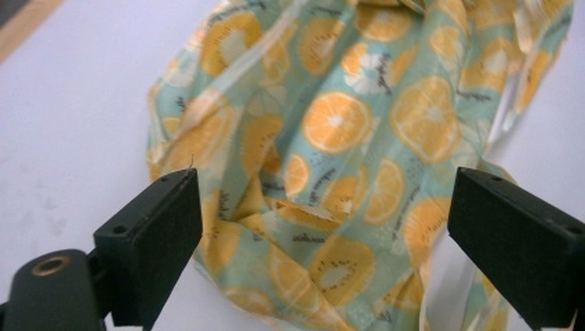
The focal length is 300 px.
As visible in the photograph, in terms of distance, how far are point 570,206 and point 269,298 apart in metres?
0.20

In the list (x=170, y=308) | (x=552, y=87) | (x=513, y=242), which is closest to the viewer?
(x=513, y=242)

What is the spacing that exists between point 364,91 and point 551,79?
13.6 centimetres

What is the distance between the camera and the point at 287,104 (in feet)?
0.68

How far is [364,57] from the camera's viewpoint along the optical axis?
0.810 ft

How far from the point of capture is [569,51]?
0.744 ft

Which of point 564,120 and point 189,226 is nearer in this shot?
point 189,226

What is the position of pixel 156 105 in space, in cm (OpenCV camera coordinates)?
(-10.4, -4.6, 22.8)

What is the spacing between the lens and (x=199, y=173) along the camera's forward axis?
14.6 centimetres

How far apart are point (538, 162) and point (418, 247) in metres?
0.12

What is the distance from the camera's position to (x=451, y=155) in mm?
171

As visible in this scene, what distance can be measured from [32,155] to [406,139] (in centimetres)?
29.7

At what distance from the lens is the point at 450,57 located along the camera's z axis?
0.602 ft

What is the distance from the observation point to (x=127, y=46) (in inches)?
11.20

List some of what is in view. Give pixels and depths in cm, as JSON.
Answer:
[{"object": "bag", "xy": [331, 159], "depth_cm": 21.9}]

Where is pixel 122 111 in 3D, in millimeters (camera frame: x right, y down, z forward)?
(-148, -47, 258)

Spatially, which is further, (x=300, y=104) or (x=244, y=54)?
(x=300, y=104)

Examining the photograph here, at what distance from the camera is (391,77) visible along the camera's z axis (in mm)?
234
